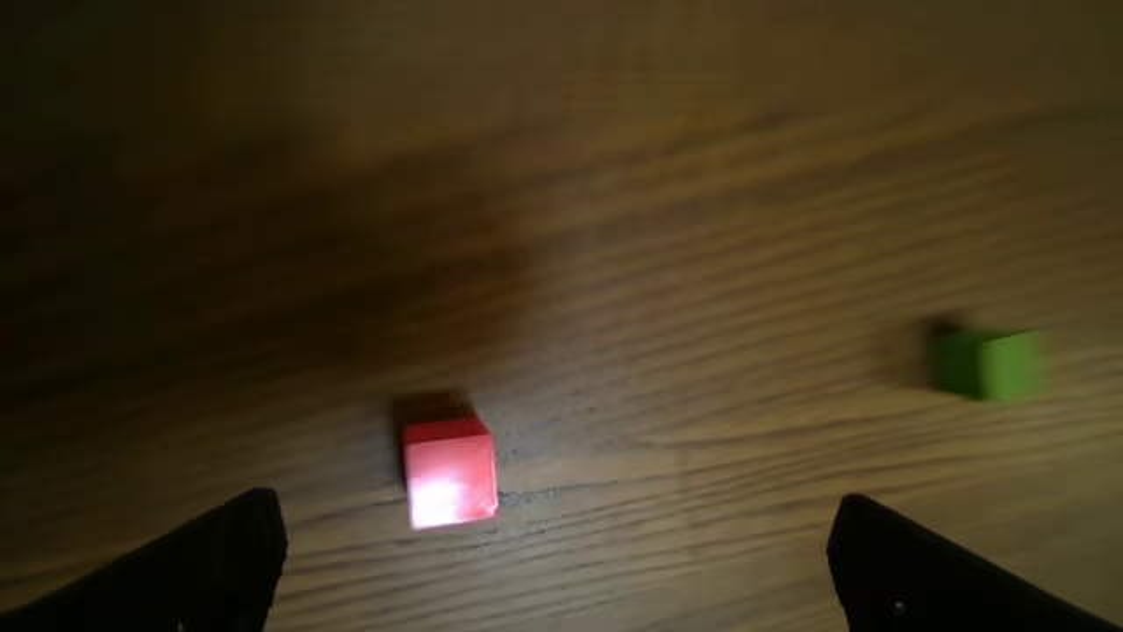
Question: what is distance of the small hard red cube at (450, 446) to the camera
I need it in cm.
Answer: 16.9 cm

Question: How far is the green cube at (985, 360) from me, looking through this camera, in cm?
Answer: 22.8 cm

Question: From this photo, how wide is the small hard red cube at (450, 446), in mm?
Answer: 25 mm

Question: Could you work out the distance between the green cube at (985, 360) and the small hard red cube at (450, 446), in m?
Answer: 0.215 m

